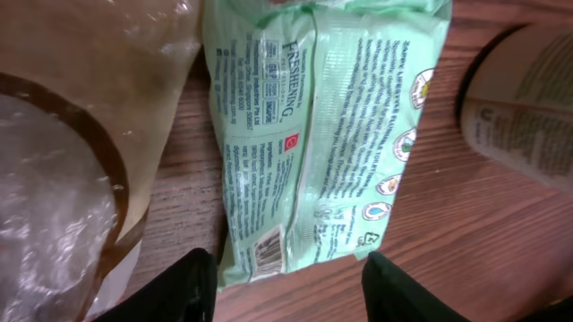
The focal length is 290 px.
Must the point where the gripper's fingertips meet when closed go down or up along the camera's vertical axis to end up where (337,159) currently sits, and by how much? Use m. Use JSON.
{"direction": "up", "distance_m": 0.035}

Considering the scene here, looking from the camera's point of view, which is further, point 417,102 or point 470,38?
point 470,38

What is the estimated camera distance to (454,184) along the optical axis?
176 mm

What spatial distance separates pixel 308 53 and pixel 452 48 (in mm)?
90

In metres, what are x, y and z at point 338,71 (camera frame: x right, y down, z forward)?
(0.014, -0.025, 0.079)

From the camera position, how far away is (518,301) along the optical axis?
0.317m

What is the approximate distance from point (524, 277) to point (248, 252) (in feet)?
1.042

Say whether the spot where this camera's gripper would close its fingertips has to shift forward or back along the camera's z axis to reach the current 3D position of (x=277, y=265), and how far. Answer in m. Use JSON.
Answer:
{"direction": "forward", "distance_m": 0.033}

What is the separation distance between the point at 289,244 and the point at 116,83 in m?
0.086

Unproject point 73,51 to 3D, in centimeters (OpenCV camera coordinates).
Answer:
(-5.2, -2.7, 7.0)

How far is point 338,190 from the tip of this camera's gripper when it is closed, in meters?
0.034

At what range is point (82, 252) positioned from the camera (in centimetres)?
9.0

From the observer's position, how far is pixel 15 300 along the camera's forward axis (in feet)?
0.259

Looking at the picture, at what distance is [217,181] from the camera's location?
118mm

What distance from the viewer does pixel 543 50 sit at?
116 millimetres

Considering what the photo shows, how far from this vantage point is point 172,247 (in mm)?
125

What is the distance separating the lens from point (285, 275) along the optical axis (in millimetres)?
160

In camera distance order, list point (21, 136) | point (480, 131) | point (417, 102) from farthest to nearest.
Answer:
point (480, 131) → point (417, 102) → point (21, 136)

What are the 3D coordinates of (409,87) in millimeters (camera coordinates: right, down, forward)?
(37, -23, 89)

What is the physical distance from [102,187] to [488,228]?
0.814 feet

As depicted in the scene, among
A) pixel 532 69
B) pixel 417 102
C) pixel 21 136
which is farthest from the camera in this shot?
pixel 532 69

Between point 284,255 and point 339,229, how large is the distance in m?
0.027

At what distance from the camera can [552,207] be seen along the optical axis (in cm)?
23.9

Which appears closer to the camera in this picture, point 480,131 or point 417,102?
point 417,102

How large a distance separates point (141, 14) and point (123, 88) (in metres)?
0.020

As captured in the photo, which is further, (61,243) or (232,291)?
(232,291)

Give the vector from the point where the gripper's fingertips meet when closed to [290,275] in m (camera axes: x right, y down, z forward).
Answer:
(0.002, 0.030, 0.066)
